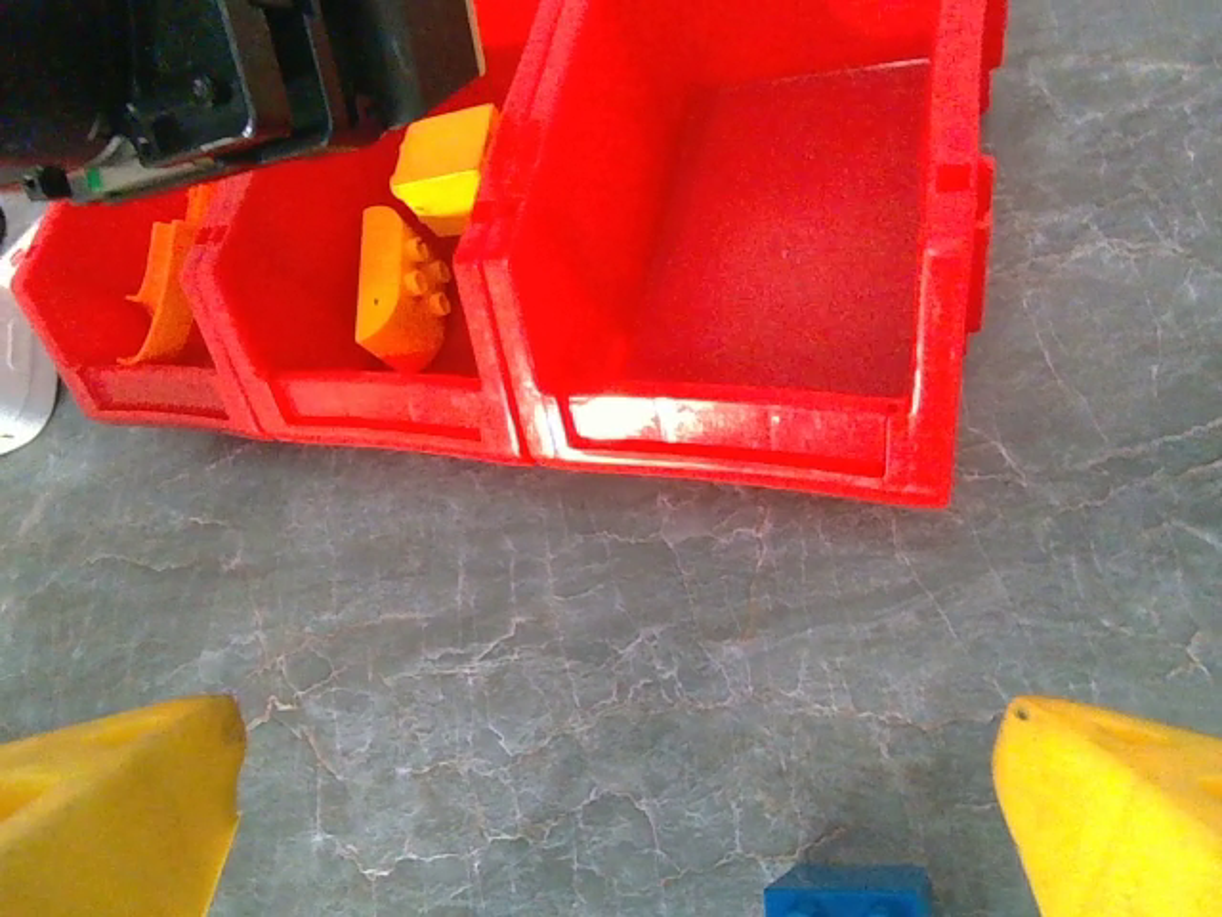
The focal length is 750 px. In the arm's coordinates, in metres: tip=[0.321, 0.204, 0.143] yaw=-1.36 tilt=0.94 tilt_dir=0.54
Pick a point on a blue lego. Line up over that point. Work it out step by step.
Blue lego: at (808, 889)
Going straight down, the gripper lands at: (817, 757)
Offset right in the image ~ 0.002 m
Offset up in the image ~ -0.027 m
Image right, in the arm's axes = (cos(yaw), sin(yaw)) = (cos(-1.36), sin(-1.36)) = (0.209, -0.978)
Image up, in the arm's axes = (-sin(yaw), cos(yaw)) = (0.978, 0.209)
Move = offset right * image right + offset up * image up = 0.002 * (0.209, -0.978) + (-0.027) * (0.978, 0.209) = (-0.026, -0.008) m
Target = tip + move = (0.321, 0.204) + (-0.026, -0.008) = (0.295, 0.196) m
Distance to move = sqrt((-0.026)**2 + (-0.008)**2) = 0.027 m
Lined up to begin with (within 0.02 m)? 0.027 >= 0.02, so no
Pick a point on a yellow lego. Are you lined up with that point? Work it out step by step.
Yellow lego: at (443, 151)
Going straight down, the gripper lands at: (817, 757)
Offset right in the image ~ -0.104 m
Offset up in the image ~ 0.208 m
Image right, in the arm's axes = (cos(yaw), sin(yaw)) = (cos(-1.36), sin(-1.36)) = (0.209, -0.978)
Image up, in the arm's axes = (-sin(yaw), cos(yaw)) = (0.978, 0.209)
Move = offset right * image right + offset up * image up = -0.104 * (0.209, -0.978) + 0.208 * (0.978, 0.209) = (0.182, 0.145) m
Target = tip + move = (0.321, 0.204) + (0.182, 0.145) = (0.503, 0.349) m
Distance to move = sqrt(0.182**2 + 0.145**2) = 0.233 m
Lined up (within 0.02 m)? 0.233 >= 0.02, so no
